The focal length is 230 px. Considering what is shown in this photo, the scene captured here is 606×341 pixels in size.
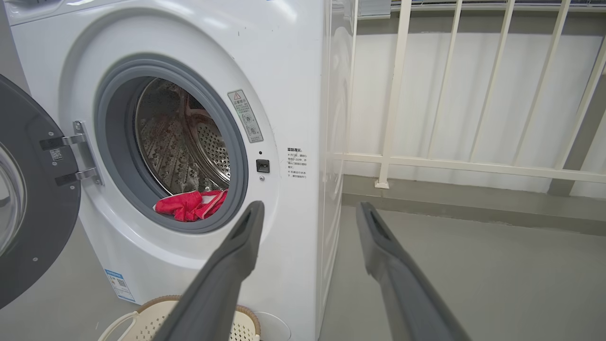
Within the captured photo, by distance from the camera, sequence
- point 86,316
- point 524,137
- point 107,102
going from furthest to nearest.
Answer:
point 524,137, point 86,316, point 107,102

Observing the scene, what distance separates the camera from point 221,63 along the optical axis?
1.074 feet

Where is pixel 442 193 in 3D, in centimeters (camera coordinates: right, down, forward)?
(72.8, 2.3, 118.5)

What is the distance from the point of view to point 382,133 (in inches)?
48.06

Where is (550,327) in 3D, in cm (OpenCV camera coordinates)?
(66.9, 37.0, 57.3)

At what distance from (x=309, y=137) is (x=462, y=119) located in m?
1.130

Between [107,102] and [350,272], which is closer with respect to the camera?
[107,102]

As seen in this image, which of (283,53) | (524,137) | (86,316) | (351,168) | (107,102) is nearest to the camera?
(283,53)

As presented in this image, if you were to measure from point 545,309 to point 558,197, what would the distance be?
814 mm

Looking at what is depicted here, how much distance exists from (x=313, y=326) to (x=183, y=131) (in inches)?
28.17

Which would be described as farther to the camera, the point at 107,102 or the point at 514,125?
the point at 514,125

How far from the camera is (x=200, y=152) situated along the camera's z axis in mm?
841

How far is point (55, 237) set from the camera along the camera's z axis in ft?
1.425

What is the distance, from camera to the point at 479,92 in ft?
3.419

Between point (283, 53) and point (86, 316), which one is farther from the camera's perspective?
point (86, 316)

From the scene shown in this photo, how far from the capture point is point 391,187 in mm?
1259

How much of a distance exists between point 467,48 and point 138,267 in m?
1.475

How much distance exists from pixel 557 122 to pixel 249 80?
1.406 m

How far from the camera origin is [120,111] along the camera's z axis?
45.7 cm

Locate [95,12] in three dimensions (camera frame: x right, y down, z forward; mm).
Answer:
(-311, -267, 331)

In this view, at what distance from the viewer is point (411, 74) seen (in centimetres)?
110.4

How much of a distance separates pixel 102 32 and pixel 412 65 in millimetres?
1170

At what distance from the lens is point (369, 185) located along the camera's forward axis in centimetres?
128.4
